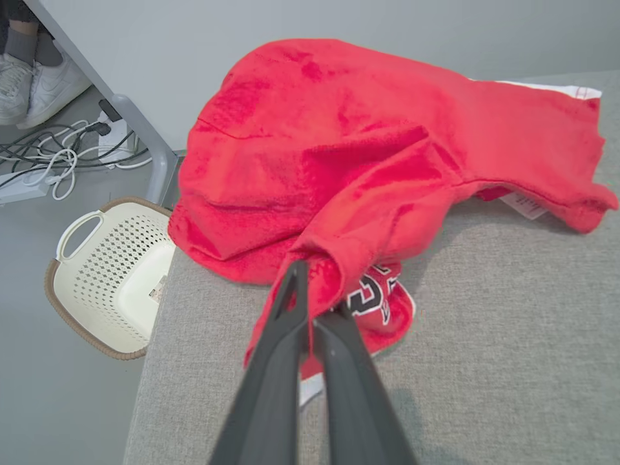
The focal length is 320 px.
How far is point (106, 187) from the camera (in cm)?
86.7
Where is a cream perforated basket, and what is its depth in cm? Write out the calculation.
Pixel: (110, 277)
Endpoints: (88, 341), (128, 197)
Apparent span = sqrt((128 - 88)**2 + (341 - 197)**2) = 149 px
Physical span ~ 28.0 cm
Depth = focal length * physical span / apparent span = 320 * 28.0 / 149 = 60.1 cm
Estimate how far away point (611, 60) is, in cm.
48.4
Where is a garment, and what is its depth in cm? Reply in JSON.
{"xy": [357, 155], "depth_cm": 18.9}
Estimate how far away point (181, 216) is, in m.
0.238
